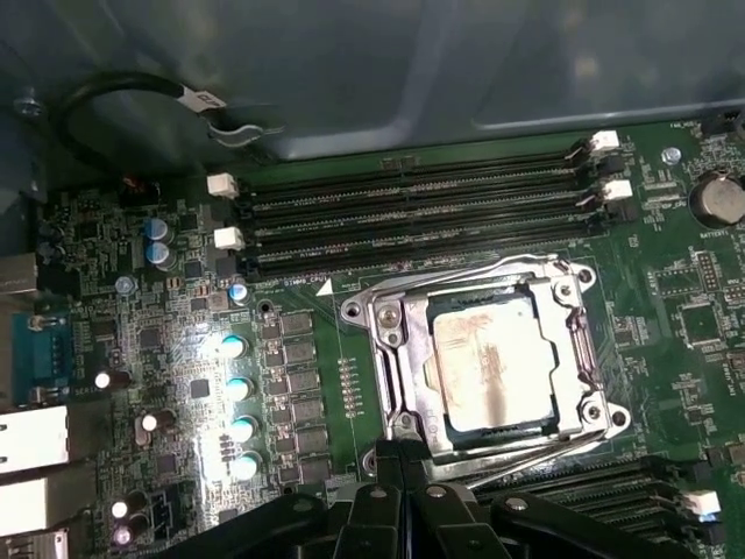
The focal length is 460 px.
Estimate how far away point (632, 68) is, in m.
0.16
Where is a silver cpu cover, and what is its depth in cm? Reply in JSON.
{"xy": [484, 355], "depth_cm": 16.9}
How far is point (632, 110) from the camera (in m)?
0.19
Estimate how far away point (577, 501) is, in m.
0.17
